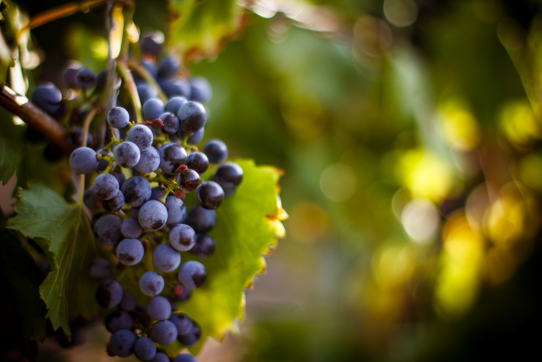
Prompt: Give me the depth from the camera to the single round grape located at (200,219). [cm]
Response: roughly 16.1 cm

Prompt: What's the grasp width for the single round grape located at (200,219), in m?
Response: roughly 0.013 m

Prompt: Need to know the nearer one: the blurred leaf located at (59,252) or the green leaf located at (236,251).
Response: the blurred leaf

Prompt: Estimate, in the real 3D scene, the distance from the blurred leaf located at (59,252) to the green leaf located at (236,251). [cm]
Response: roughly 7.4 cm

